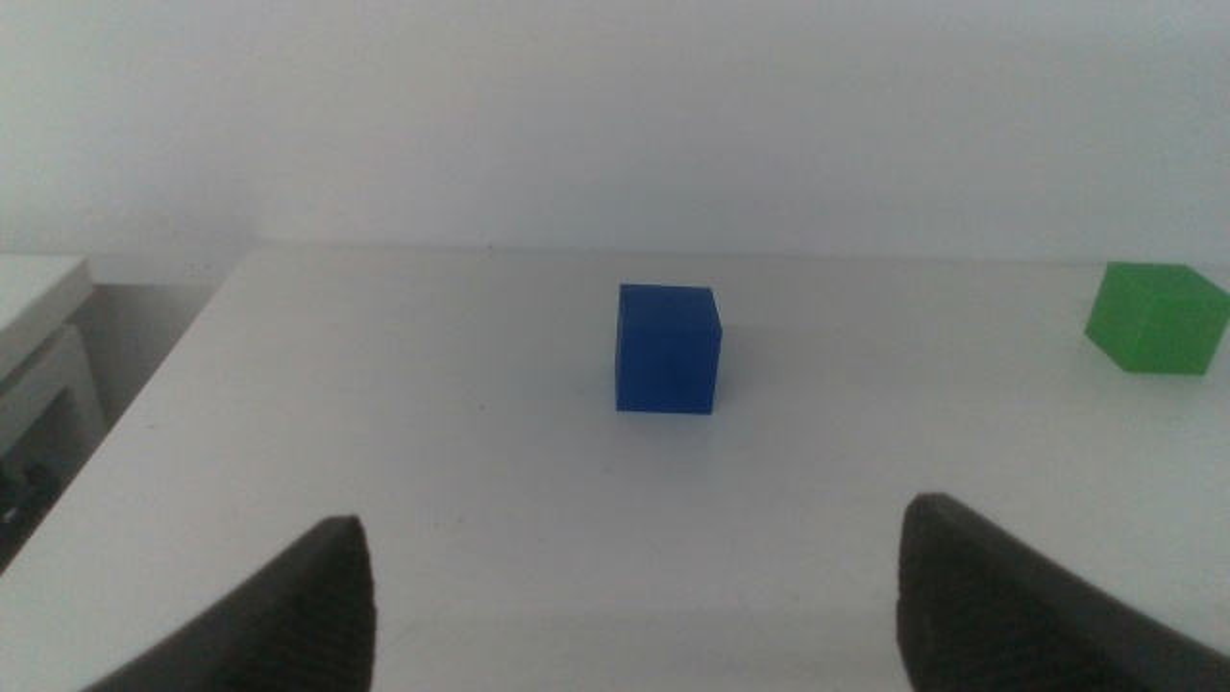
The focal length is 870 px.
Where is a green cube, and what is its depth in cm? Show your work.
Pixel: (1157, 316)
Opposite edges: (1155, 374), (1160, 264)
Size in the image = √((1160 - 1155)² + (374 - 264)²) = 110 px
Real size ≈ 6.9 cm
Distance = focal length · real size / size in the image = 870 · 6.9 / 110 = 54.6 cm
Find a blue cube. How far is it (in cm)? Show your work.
Pixel: (669, 346)
Opposite edges: (666, 411), (671, 286)
Size in the image = √((671 - 666)² + (411 - 286)²) = 125 px
Real size ≈ 6.9 cm
Distance = focal length · real size / size in the image = 870 · 6.9 / 125 = 48.0 cm
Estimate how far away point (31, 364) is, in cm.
55.3
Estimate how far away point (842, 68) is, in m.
0.594
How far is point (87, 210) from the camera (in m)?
0.627
